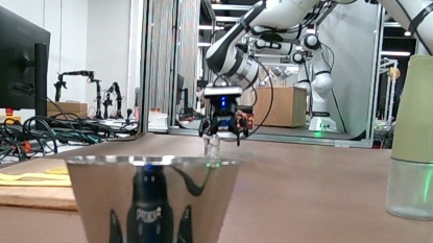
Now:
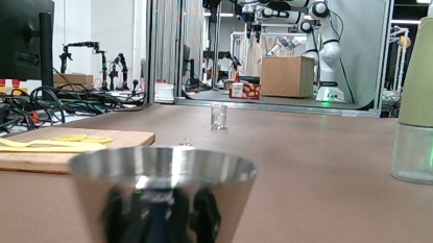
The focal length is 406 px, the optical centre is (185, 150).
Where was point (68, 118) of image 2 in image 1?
[60, 148]
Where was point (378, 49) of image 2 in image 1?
[368, 81]
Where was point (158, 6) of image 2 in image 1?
[152, 36]
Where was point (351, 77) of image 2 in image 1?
[342, 108]
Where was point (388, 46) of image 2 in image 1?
[378, 77]
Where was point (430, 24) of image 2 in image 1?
[419, 61]
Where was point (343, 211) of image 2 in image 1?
out of view
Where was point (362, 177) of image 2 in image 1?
[357, 213]
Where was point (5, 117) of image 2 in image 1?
out of view
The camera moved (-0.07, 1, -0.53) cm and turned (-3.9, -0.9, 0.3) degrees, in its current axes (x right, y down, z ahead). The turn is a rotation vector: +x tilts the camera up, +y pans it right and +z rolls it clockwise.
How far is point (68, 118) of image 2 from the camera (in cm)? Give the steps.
Match in image 1: (60, 148)
Lens distortion: small
With the camera's turn undone = (60, 148) rotated by (3.9, 0.9, -0.3) degrees = (67, 121)
Disparity in y = 121 - 118 = 3 px, too small to triangulate
Depth: about 124.9 cm
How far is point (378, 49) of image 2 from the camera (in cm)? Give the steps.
Match in image 1: (368, 81)
Lens distortion: small
With the camera's turn undone = (368, 81) rotated by (3.9, 0.9, -0.3) degrees = (378, 51)
Disparity in y = 51 - 49 = 2 px, too small to triangulate
Depth: about 240.4 cm
